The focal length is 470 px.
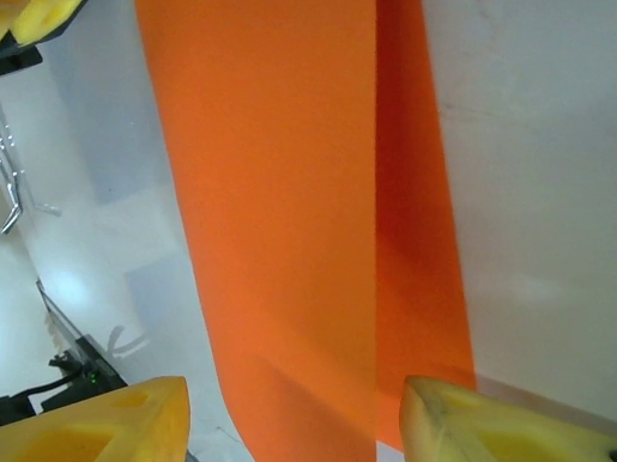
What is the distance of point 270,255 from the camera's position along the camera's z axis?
0.434 ft

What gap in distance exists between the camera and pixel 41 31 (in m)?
0.132

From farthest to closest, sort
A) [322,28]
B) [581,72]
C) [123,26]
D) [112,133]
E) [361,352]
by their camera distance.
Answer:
1. [112,133]
2. [123,26]
3. [361,352]
4. [322,28]
5. [581,72]

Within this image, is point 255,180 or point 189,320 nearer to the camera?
point 255,180

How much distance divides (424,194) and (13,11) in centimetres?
10.3

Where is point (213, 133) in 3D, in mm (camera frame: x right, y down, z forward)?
(-27, -28, 132)

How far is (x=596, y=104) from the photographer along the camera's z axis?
0.203ft

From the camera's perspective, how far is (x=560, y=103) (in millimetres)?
65

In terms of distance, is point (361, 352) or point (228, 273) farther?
point (228, 273)

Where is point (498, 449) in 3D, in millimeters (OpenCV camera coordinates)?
(29, 34, 73)

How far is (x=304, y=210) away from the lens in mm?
113

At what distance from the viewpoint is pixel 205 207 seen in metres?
0.153

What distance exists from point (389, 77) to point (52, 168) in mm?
307

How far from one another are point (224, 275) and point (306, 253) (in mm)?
50

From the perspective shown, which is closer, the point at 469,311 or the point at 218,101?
the point at 469,311

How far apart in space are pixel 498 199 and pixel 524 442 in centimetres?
3.8

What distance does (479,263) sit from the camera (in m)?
0.085

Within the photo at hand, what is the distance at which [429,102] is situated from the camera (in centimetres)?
8.0

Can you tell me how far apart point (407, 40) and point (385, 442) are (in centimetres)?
10.2

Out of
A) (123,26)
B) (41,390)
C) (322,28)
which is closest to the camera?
(322,28)

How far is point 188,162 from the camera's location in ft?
0.497

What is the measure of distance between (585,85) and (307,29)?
5.2 cm

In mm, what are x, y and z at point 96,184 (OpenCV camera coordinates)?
(-115, -25, 250)
